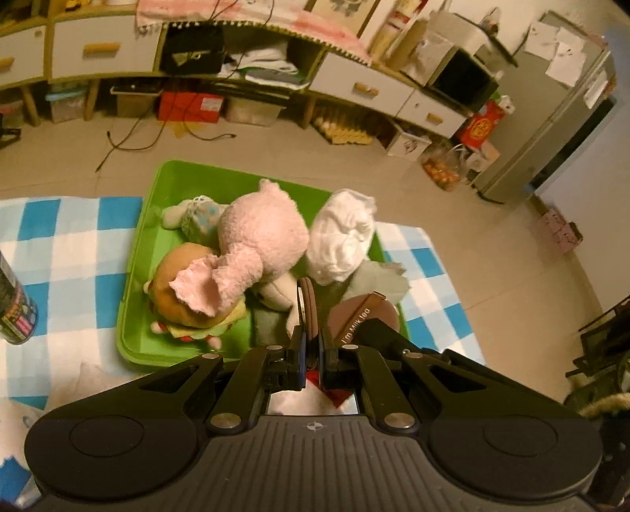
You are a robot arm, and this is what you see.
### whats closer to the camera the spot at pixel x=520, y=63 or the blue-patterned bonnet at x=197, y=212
The blue-patterned bonnet at x=197, y=212.

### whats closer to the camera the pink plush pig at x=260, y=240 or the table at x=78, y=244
The pink plush pig.

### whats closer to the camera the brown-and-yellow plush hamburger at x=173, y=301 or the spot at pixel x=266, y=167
The brown-and-yellow plush hamburger at x=173, y=301.

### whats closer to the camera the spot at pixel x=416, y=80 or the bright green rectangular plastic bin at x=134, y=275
The bright green rectangular plastic bin at x=134, y=275.

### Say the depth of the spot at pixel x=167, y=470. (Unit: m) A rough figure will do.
About 0.04m.

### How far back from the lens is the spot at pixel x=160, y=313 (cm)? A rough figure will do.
About 19cm.

